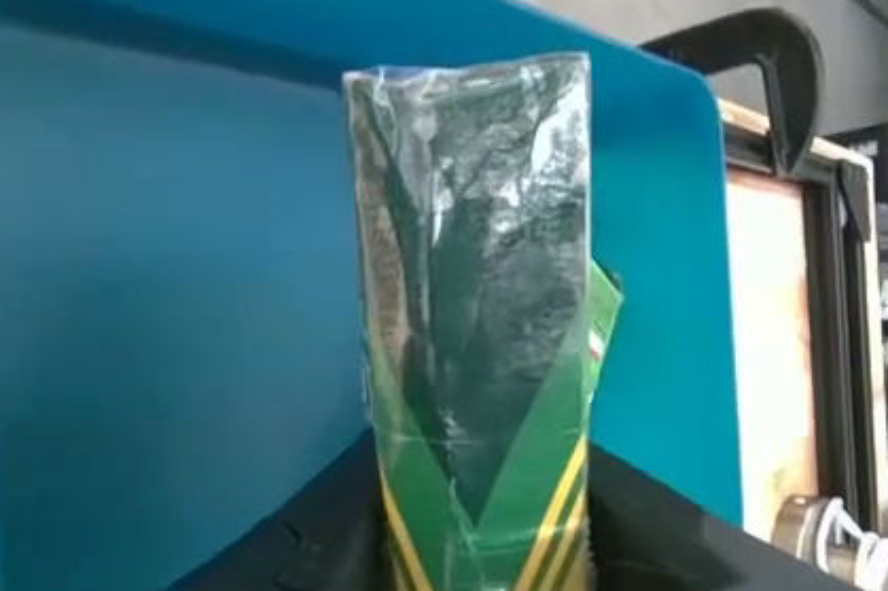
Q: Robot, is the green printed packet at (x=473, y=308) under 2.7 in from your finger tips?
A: Yes.
